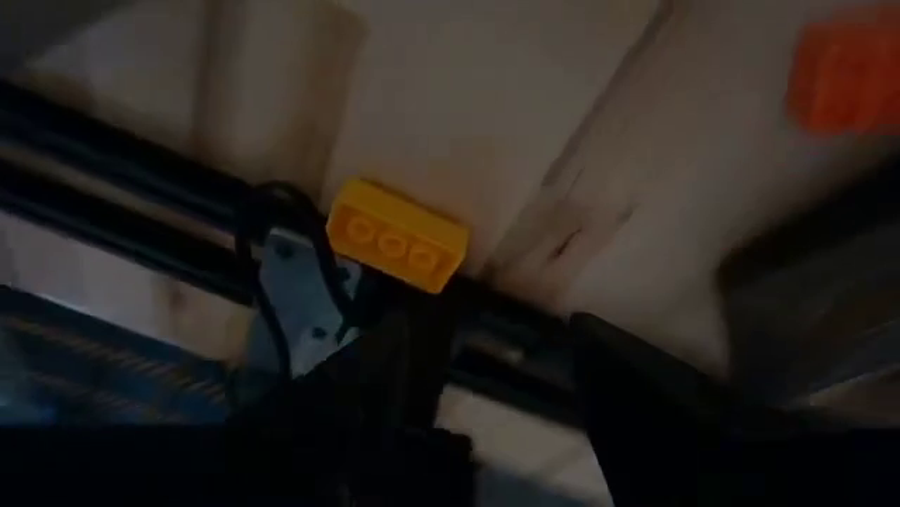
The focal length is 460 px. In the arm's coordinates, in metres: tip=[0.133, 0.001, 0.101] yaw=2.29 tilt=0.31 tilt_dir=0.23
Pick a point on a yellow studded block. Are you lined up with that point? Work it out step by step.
Yellow studded block: pixel (391, 234)
Spot straight below the gripper: (514, 153)
Offset right in the picture ≈ -0.054 m
Offset up in the picture ≈ -0.035 m
Picture right, in the arm's axes = (cos(yaw), sin(yaw)) = (cos(2.29), sin(2.29)) = (-0.659, 0.752)
Picture up, in the arm's axes = (-sin(yaw), cos(yaw)) = (-0.752, -0.659)
Move = offset right · picture right + offset up · picture up = -0.054 · (-0.659, 0.752) + (-0.035) · (-0.752, -0.659) = (0.062, -0.018) m
Target = tip + move = (0.133, 0.001) + (0.062, -0.018) = (0.195, -0.017) m
Length of the move = √(0.062² + (-0.018)²) = 0.065 m
Lined up (within 0.02 m)? 0.065 ≥ 0.02, so no
